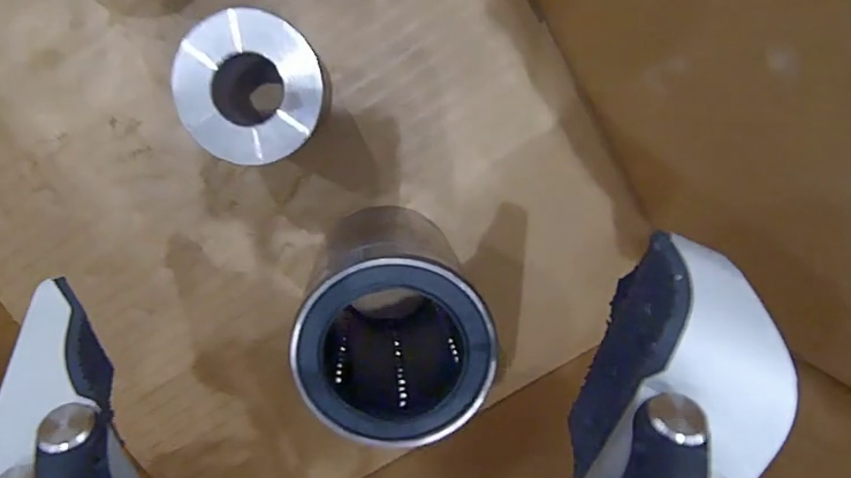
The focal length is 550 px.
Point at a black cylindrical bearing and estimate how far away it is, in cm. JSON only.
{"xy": [395, 347], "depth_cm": 17.8}
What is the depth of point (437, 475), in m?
0.203
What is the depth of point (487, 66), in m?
0.181
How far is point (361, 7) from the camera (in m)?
0.177
